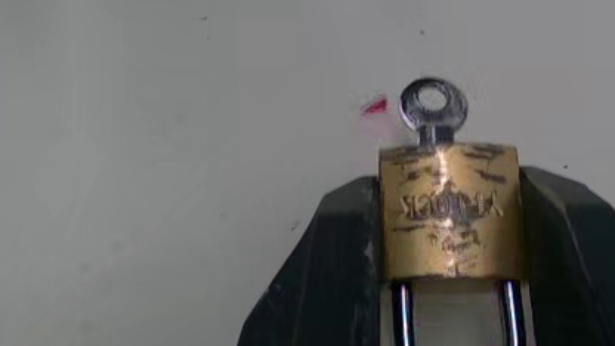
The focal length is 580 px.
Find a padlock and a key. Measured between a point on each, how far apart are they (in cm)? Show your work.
Padlock: pixel (450, 213), depth ≈ 9.4 cm
Key: pixel (432, 108), depth ≈ 11.4 cm
Offset in the image plane ≈ 1.8 cm
Depth offset = 11.4 - 9.4 = 2.0 cm
Total distance = sqrt(offset in the image plane^2 + depth offset^2) = sqrt(1.8^2 + 2.0^2) = 2.7 cm
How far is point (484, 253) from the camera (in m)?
0.090
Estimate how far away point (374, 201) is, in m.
0.090
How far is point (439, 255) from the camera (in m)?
0.093
